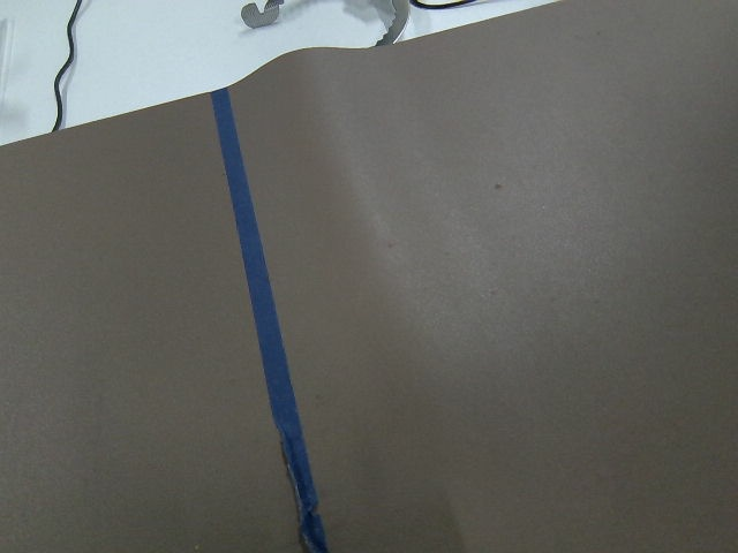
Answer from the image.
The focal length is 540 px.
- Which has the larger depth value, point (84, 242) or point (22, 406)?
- point (84, 242)
